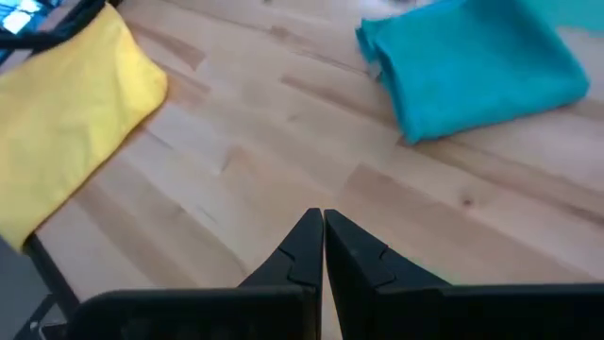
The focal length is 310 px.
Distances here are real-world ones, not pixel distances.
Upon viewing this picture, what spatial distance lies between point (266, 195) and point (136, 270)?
0.160 meters

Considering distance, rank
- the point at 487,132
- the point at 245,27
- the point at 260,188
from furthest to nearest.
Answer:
1. the point at 245,27
2. the point at 260,188
3. the point at 487,132

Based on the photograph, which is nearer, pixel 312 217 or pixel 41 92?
pixel 312 217

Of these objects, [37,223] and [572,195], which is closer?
[572,195]

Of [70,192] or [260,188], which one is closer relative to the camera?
[260,188]

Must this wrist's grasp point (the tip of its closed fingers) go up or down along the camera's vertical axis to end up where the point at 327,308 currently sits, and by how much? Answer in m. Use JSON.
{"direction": "down", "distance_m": 0.094}

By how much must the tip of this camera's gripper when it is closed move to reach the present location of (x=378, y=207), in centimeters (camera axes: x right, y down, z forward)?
(5.7, 1.4, 15.5)

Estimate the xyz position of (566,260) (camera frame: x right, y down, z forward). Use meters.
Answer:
(0.183, 0.063, 0.209)

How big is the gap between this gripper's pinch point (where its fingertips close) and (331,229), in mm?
20

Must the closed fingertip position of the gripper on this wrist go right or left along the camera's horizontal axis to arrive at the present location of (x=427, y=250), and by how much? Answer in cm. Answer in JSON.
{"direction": "right", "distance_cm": 8.9}

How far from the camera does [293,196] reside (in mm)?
294

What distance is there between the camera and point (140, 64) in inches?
17.49

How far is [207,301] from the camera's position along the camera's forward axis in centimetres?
3.5

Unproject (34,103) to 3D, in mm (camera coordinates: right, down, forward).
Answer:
(-423, -104, 484)

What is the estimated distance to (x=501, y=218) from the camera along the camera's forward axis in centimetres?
23.2

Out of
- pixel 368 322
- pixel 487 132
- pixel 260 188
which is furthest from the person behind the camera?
pixel 260 188

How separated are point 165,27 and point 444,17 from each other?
1.307 feet

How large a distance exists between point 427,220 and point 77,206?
408mm

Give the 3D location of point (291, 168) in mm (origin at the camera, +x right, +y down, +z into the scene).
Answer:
(-9, 0, 307)

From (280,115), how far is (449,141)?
0.170 meters

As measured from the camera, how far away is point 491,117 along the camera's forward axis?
25.4cm

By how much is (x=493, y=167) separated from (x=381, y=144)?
9.2 cm

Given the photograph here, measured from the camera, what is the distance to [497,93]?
0.834ft

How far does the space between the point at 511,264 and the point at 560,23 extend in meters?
0.222

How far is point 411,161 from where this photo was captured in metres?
0.270

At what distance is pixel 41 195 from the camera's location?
1.326 ft

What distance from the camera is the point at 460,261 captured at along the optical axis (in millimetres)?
230
